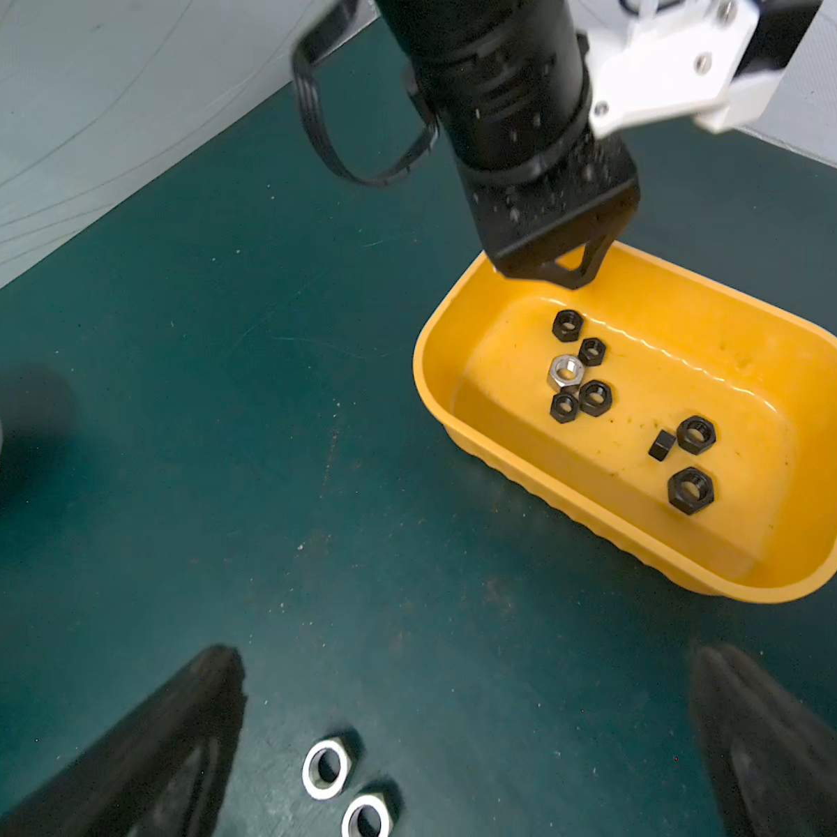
[request] What is the separation between the fingertips and the silver nut near [567, 367]?
[reply] Approximately 27.6 centimetres.
[request] Which way, and how far, should the hand shift sideways to be centered on the shallow yellow box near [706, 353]?
[reply] That's 17.3 centimetres to the right.
[request] Robot, is the black nut near [688, 486] under 18 centimetres from your finger tips? Yes or no?
[reply] no
[request] The shallow yellow box — how far ahead of the fingertips along the approach axis?
[reply] 25.4 centimetres in the pointing direction.
